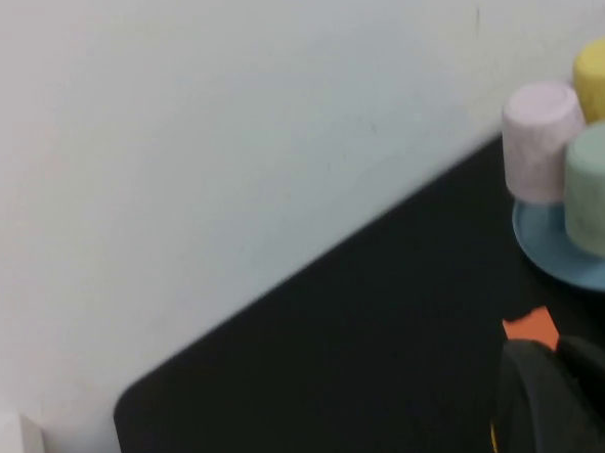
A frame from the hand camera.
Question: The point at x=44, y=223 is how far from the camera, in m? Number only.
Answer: 0.562

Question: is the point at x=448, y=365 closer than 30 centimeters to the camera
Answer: no

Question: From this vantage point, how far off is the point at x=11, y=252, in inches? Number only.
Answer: 22.2

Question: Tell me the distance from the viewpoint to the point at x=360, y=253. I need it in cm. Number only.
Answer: 66.4

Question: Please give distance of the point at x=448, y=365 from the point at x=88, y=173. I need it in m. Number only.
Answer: 0.353

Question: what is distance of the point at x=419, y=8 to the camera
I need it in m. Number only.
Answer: 0.581

